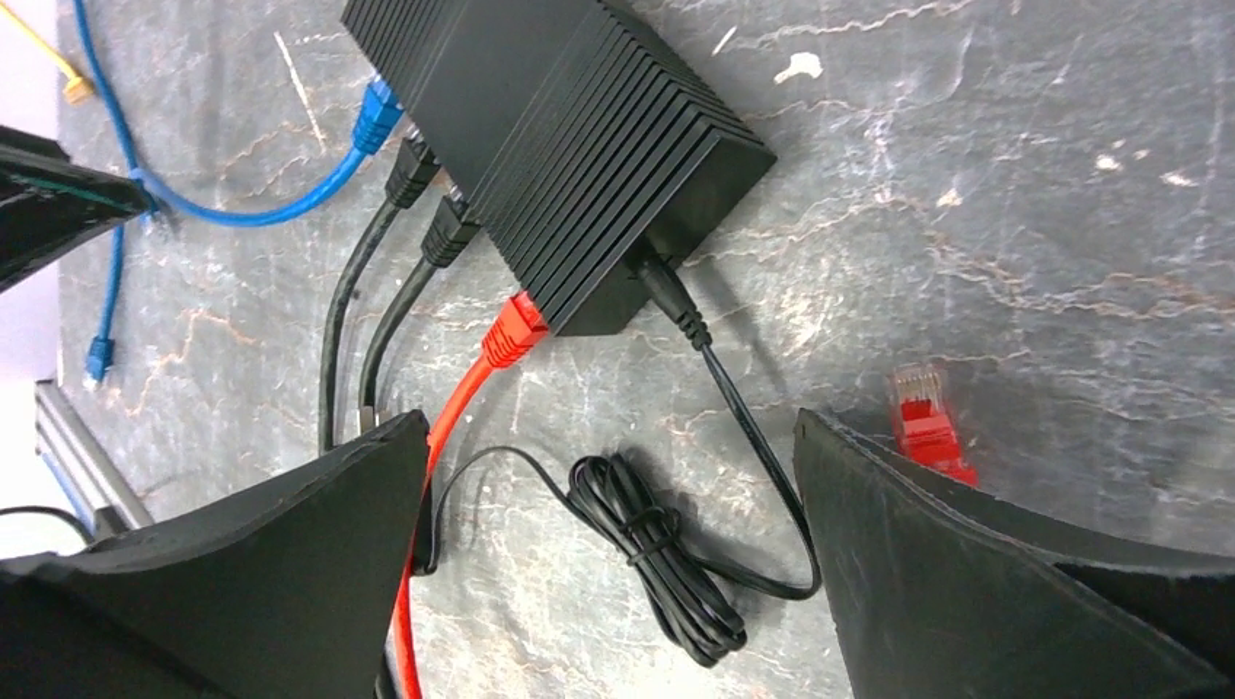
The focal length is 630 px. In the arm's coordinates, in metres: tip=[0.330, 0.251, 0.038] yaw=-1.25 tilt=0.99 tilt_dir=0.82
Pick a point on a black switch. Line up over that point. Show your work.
Black switch: pixel (559, 137)
Spot straight below the gripper: (676, 407)
Gap right in the image ≈ -0.016 m
Gap up in the image ≈ 0.070 m
Image right, in the arm's axes = (cos(yaw), sin(yaw)) = (cos(-1.25), sin(-1.25)) = (0.315, -0.949)
Image up, in the arm's axes = (-sin(yaw), cos(yaw)) = (0.949, 0.315)
Move = gap right × image right + gap up × image up = -0.016 × (0.315, -0.949) + 0.070 × (0.949, 0.315) = (0.061, 0.037) m
Goal = tip + move = (0.330, 0.251) + (0.061, 0.037) = (0.391, 0.288) m
Length of the move = √(0.061² + 0.037²) = 0.071 m
Lined up to begin with (within 0.02 m)? 0.071 ≥ 0.02, so no
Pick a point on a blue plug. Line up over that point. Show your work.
Blue plug: pixel (376, 114)
Spot straight below the gripper: (676, 407)
Gap right in the image ≈ -0.113 m
Gap up in the image ≈ 0.097 m
Image right, in the arm's axes = (cos(yaw), sin(yaw)) = (cos(-1.25), sin(-1.25)) = (0.315, -0.949)
Image up, in the arm's axes = (-sin(yaw), cos(yaw)) = (0.949, 0.315)
Move = gap right × image right + gap up × image up = -0.113 × (0.315, -0.949) + 0.097 × (0.949, 0.315) = (0.056, 0.138) m
Goal = tip + move = (0.330, 0.251) + (0.056, 0.138) = (0.386, 0.389) m
Length of the move = √(0.056² + 0.138²) = 0.149 m
Lined up to begin with (within 0.02 m)? 0.149 ≥ 0.02, so no
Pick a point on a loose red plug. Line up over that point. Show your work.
Loose red plug: pixel (925, 415)
Spot straight below the gripper: (676, 407)
Gap right in the image ≈ 0.064 m
Gap up in the image ≈ 0.004 m
Image right, in the arm's axes = (cos(yaw), sin(yaw)) = (cos(-1.25), sin(-1.25)) = (0.315, -0.949)
Image up, in the arm's axes = (-sin(yaw), cos(yaw)) = (0.949, 0.315)
Move = gap right × image right + gap up × image up = 0.064 × (0.315, -0.949) + 0.004 × (0.949, 0.315) = (0.024, -0.059) m
Goal = tip + move = (0.330, 0.251) + (0.024, -0.059) = (0.354, 0.192) m
Length of the move = √(0.024² + (-0.059)²) = 0.064 m
Lined up to begin with (within 0.02 m)? 0.064 ≥ 0.02, so no
